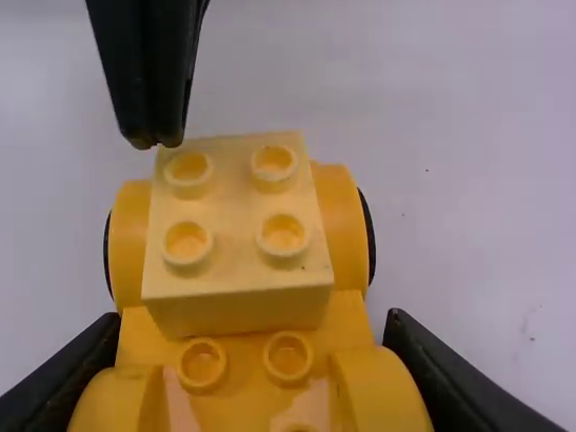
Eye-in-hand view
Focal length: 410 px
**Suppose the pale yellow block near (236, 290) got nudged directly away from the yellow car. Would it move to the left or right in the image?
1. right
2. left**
2

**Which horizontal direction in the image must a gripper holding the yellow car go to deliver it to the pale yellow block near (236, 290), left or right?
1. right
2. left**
2

